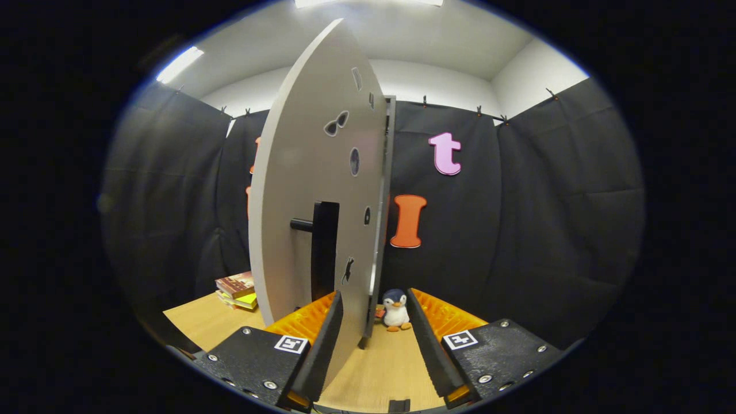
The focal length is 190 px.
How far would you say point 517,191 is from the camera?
75.3 centimetres

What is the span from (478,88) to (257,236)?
6.043 ft

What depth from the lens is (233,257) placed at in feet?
3.160

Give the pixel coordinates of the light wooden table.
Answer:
[195,322]

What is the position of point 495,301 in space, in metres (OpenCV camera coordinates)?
(0.662, 0.540, 0.754)

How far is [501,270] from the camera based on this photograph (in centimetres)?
78.5

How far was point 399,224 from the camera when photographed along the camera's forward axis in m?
0.884

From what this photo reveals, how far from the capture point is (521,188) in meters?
0.729

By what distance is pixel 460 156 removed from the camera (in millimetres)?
856

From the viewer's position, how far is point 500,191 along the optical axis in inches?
32.76

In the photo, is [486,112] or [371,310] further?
[486,112]

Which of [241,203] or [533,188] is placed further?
[241,203]

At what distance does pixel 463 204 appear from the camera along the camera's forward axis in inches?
33.71

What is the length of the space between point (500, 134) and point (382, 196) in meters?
0.977

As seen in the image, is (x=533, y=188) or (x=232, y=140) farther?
(x=232, y=140)

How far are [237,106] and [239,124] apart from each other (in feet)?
1.183

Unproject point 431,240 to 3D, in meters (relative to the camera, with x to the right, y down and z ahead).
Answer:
(0.284, 0.145, 0.876)

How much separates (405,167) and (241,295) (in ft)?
3.323

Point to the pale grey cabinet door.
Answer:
(310, 190)
